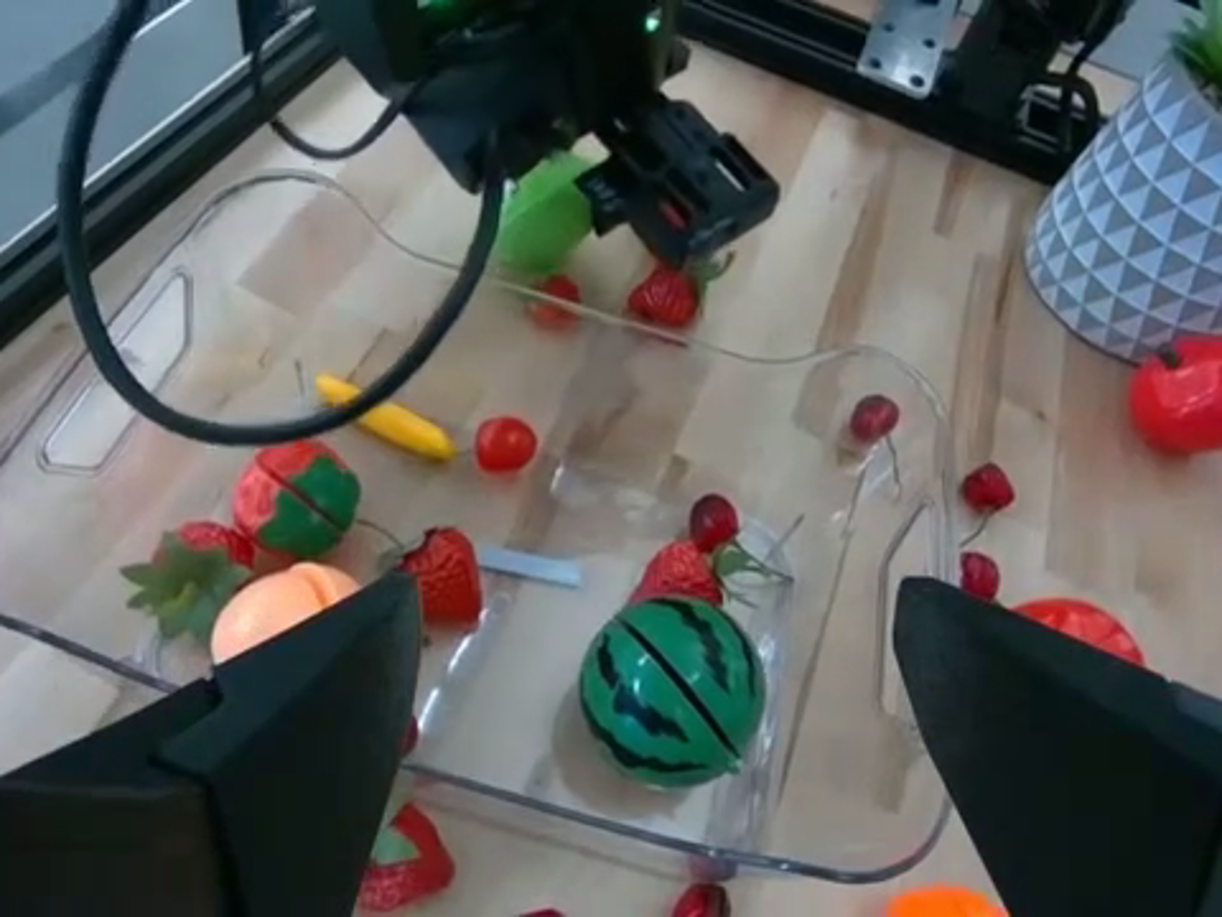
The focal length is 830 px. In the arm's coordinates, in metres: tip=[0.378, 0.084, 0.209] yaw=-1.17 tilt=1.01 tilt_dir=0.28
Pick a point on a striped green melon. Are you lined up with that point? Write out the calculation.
Striped green melon: pixel (668, 694)
Going straight down, the gripper lands at: (512, 895)
Error right in the picture: about 0.039 m
Error up in the picture: about 0.046 m
Picture right, in the arm's axes = (cos(yaw), sin(yaw)) = (cos(-1.17), sin(-1.17)) = (0.390, -0.921)
Picture up, in the arm's axes = (-sin(yaw), cos(yaw)) = (0.921, 0.390)
Move = error right * picture right + error up * picture up = 0.039 * (0.390, -0.921) + 0.046 * (0.921, 0.390) = (0.058, -0.018) m
Target = tip + move = (0.378, 0.084) + (0.058, -0.018) = (0.436, 0.066) m
Length of the move = sqrt(0.058^2 + (-0.018)^2) = 0.061 m
Lined up (within 0.02 m)? 0.061 >= 0.02, so no
